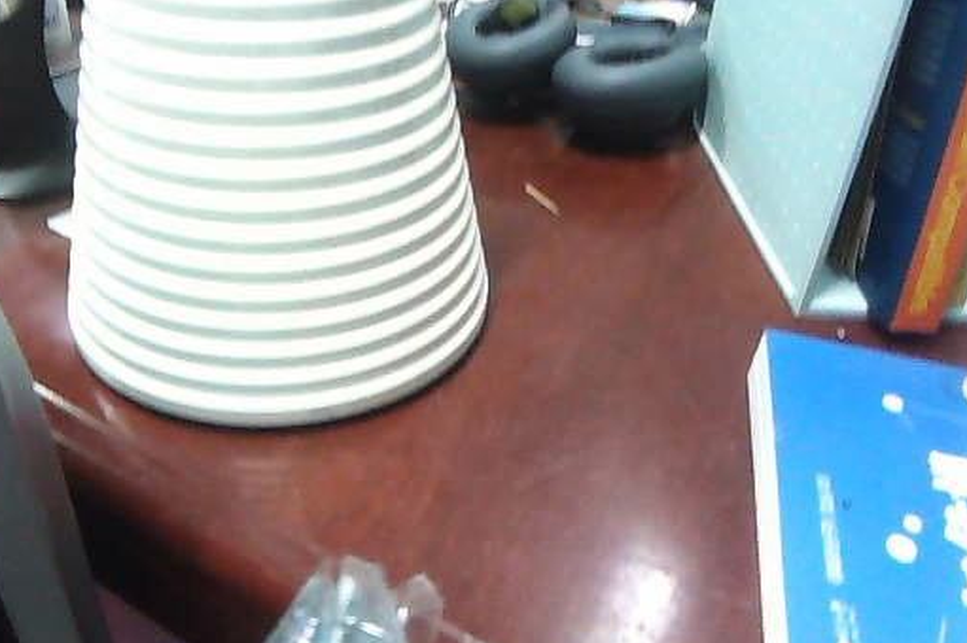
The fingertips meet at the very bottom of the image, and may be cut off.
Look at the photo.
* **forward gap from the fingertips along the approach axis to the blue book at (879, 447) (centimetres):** 13.9
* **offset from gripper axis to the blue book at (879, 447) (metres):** right: 0.149, then down: 0.094
